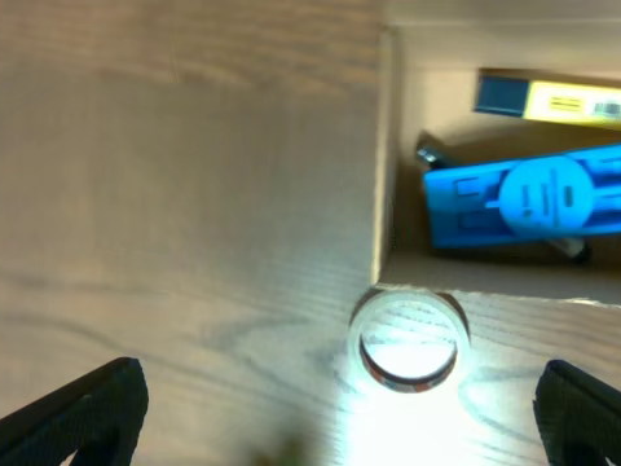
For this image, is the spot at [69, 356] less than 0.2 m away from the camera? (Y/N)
N.

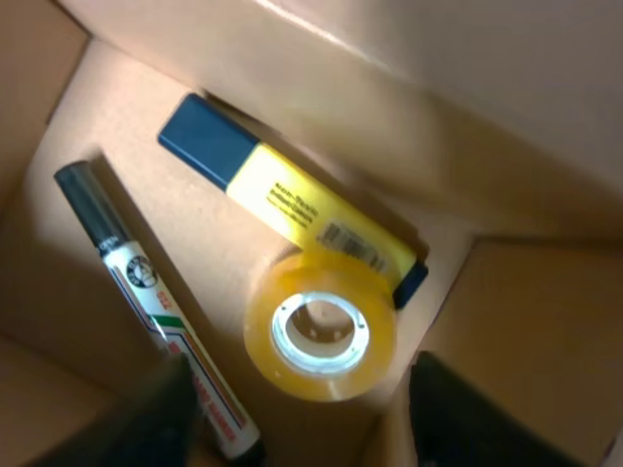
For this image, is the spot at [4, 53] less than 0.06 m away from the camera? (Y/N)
N.

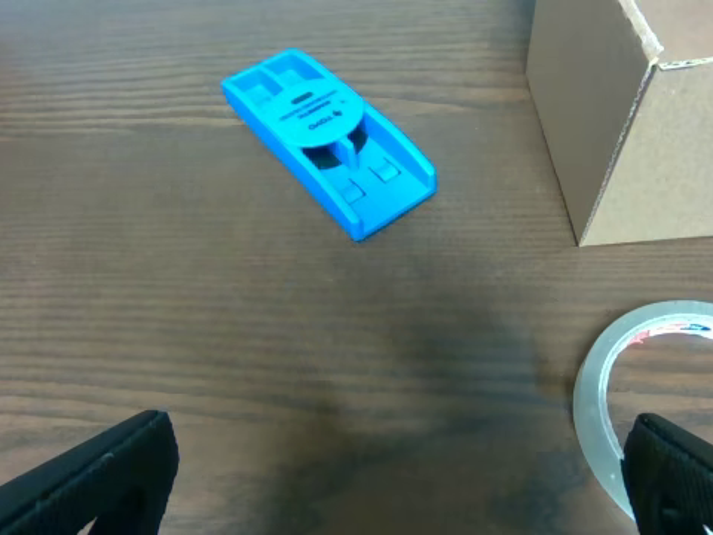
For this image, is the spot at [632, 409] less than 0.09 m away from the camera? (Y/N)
N.

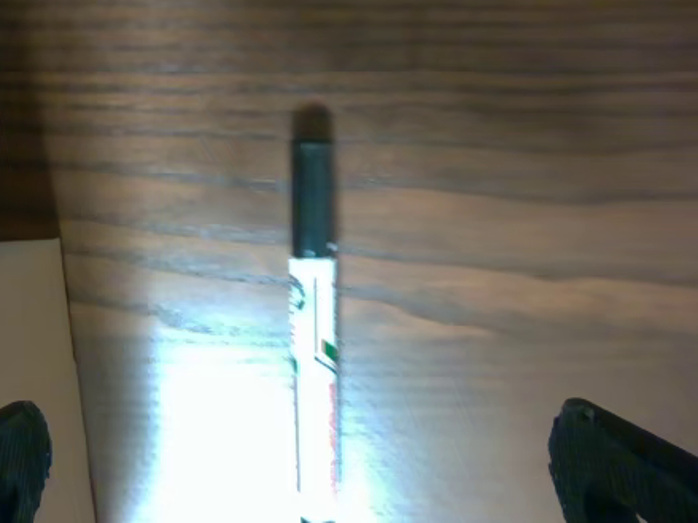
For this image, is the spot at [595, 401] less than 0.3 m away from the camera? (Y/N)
Y.

